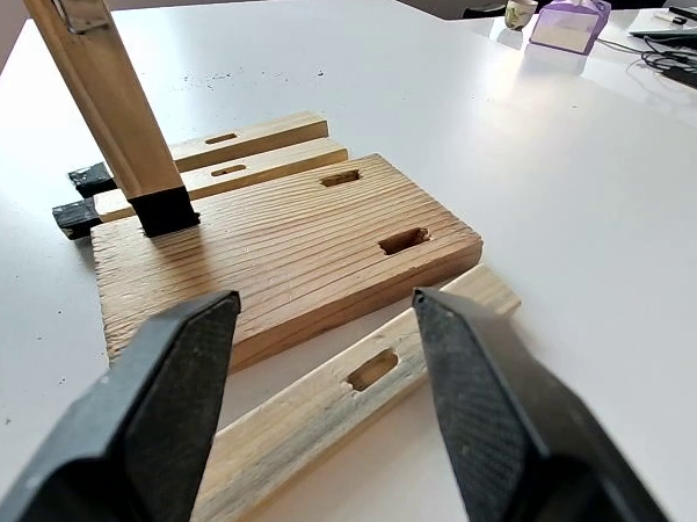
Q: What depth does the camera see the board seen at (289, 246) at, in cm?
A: 20.9 cm.
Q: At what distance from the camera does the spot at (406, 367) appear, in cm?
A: 16.0 cm.
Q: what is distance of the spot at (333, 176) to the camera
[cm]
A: 26.3 cm.
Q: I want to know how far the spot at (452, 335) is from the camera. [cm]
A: 7.8 cm.
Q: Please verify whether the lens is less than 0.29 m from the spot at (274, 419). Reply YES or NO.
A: YES.
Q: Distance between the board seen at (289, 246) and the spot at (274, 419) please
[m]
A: 0.101 m.
